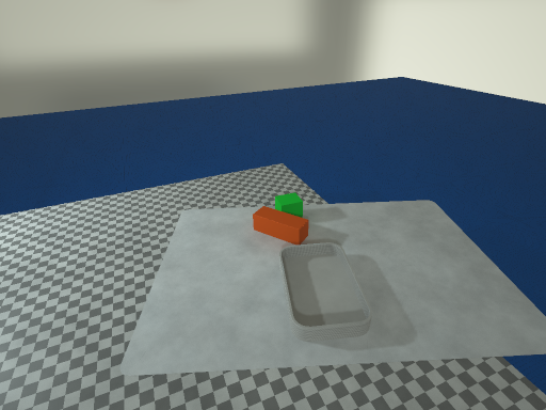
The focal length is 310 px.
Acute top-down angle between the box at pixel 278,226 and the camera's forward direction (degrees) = 57°
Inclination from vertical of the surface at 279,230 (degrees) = 1°
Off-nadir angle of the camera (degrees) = 59°
